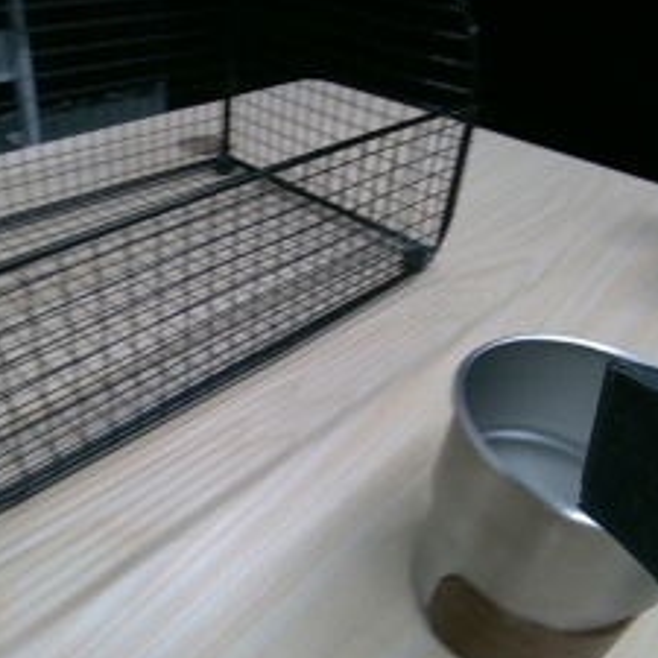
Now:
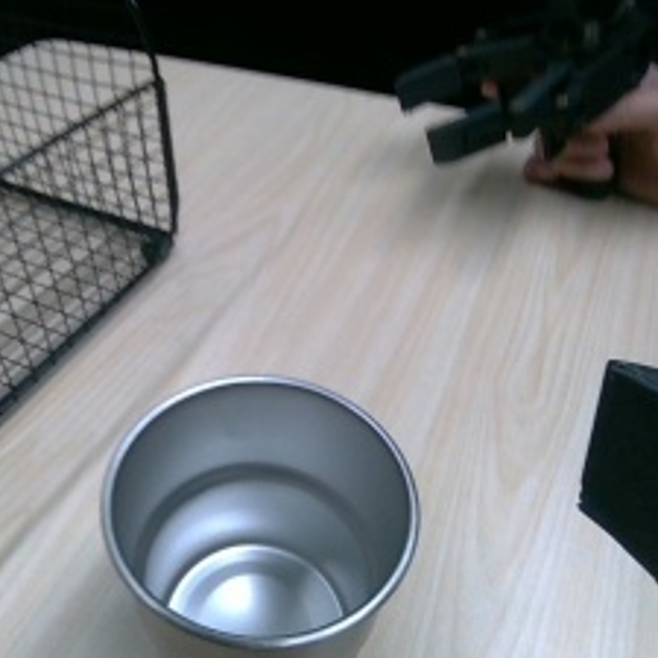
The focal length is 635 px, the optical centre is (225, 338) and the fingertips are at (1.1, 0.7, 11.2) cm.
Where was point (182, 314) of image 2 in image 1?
[437, 318]
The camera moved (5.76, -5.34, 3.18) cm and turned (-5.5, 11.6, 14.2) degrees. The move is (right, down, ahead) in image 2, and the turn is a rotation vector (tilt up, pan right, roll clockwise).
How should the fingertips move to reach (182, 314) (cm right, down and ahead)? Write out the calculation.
In image 1: (437, 318)
Lens distortion: small
Corrected for the turn = (437, 318) rotated by (5.5, -11.6, -14.2) degrees = (286, 225)
Disparity in x = 286 − 182 = 104 px
Pixels from centre = 286 − 225 = 61 px
Depth = (focal length × move right − pixels from centre × move ahead) ÷ disparity = (635 × 5.76 − 61 × 3.18) ÷ 104 = (3657.6 − 193.98) ÷ 104 = 3463.62 ÷ 104 = 33.3 cm
Right of the camera = (x − centre x) × depth ÷ focal length = (182 − 225) × 33.3 ÷ 635 = -2.3 cm
Down from the camera = (y − centre y) × depth ÷ focal length = (314 − 338) × 33.3 ÷ 635 = -1.3 cm
Offset = (right, down, depth) − fingertips = (-2.3, -1.3, 33.3) − (1.1, 0.7, 11.2) = (-3.4, -2.0, 22.1) cm
If I closed now, would that point be between the fingertips? no
